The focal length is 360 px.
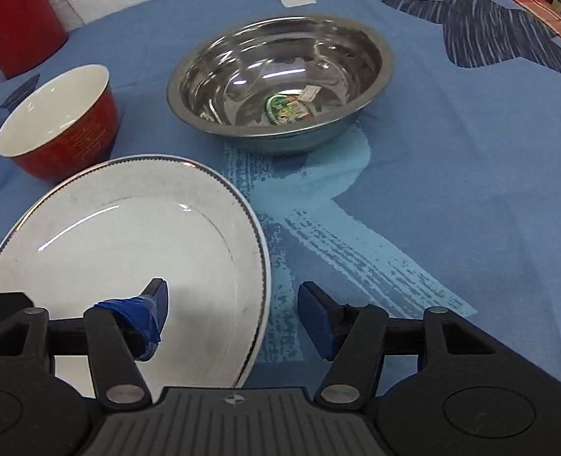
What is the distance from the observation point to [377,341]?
0.08 metres

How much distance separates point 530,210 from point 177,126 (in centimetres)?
25.4

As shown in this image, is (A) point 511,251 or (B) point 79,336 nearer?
(B) point 79,336

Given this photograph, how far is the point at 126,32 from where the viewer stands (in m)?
0.43

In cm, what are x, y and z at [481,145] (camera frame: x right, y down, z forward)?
(13.3, -5.0, 21.0)

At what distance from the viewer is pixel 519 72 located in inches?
9.67

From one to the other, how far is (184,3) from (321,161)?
1.325ft

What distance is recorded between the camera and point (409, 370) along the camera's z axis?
13.7 centimetres

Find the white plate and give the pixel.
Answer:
(119, 251)

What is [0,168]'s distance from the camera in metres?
0.27

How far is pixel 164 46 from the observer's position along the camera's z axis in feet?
1.21

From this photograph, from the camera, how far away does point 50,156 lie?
213 mm

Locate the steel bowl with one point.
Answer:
[281,79]

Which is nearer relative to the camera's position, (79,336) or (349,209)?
(79,336)

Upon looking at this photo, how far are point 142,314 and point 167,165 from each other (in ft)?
0.33

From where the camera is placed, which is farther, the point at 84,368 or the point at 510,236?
the point at 510,236

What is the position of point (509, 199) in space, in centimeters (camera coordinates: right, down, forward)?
(13.5, -1.3, 18.4)

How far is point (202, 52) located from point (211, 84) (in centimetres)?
2.8

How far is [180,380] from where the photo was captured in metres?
0.13
